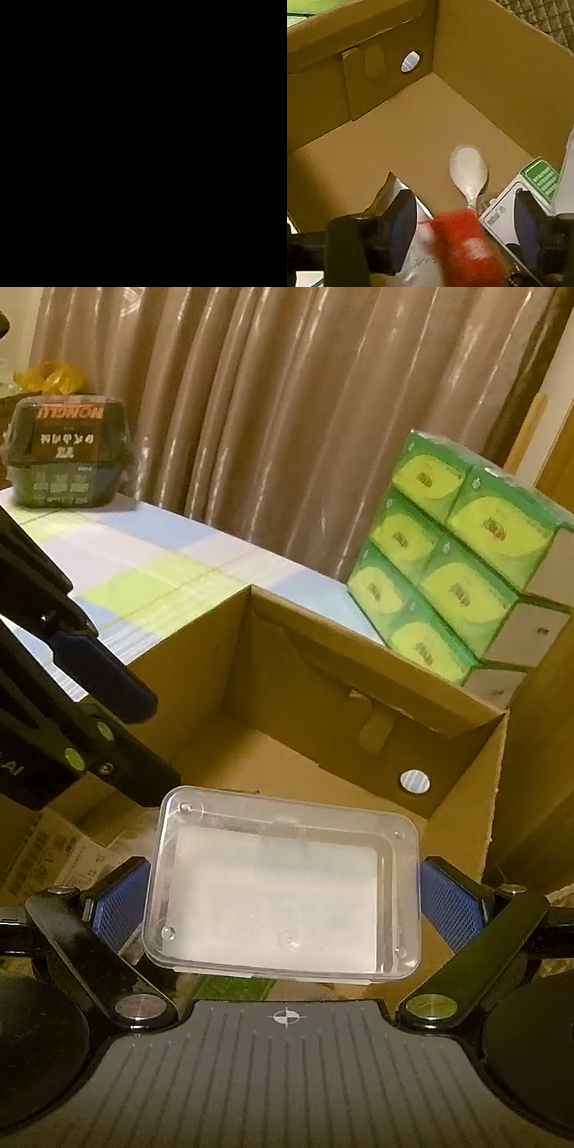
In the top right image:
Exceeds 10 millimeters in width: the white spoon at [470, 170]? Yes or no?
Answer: Yes
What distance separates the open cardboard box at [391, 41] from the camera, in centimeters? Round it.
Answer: About 33 centimeters
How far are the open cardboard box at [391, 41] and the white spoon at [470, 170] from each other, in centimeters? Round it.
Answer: About 13 centimeters
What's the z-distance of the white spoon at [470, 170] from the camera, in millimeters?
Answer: About 324 millimeters
